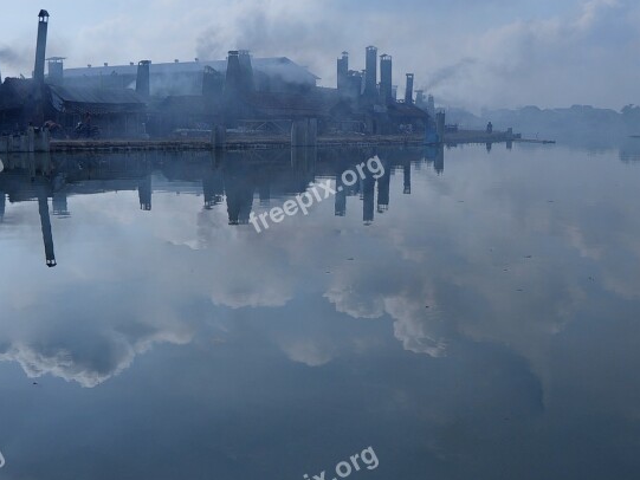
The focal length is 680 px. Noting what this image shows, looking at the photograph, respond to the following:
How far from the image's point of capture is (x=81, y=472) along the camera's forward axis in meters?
4.98

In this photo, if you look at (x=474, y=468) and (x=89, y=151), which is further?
(x=89, y=151)

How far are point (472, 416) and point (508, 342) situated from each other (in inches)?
83.4

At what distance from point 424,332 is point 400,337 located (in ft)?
1.14

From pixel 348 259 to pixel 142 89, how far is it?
193 feet

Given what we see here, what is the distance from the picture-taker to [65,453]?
5.25m

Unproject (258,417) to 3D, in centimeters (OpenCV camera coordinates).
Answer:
(-52, 152, 583)

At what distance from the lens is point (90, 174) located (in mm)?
27933

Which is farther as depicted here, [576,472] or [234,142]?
[234,142]

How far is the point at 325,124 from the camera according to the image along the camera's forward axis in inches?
2965

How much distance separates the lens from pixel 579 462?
5127 millimetres

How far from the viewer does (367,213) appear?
18100 millimetres

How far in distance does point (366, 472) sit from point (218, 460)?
1.11 metres

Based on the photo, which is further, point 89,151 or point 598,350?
point 89,151

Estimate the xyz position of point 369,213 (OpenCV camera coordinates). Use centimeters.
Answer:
(134, -72, 1811)

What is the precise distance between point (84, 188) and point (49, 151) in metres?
19.0

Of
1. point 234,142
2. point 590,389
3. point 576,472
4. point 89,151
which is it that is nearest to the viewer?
point 576,472

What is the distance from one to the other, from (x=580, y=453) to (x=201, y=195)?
17520mm

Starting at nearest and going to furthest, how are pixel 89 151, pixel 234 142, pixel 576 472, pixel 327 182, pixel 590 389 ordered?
pixel 576 472 → pixel 590 389 → pixel 327 182 → pixel 89 151 → pixel 234 142

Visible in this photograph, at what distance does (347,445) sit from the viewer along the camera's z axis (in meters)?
5.40

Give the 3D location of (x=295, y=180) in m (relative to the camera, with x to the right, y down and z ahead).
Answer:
(-0.99, -2.39, 27.01)

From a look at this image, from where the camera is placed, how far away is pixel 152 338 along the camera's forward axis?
7.81 meters

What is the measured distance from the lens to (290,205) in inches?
760
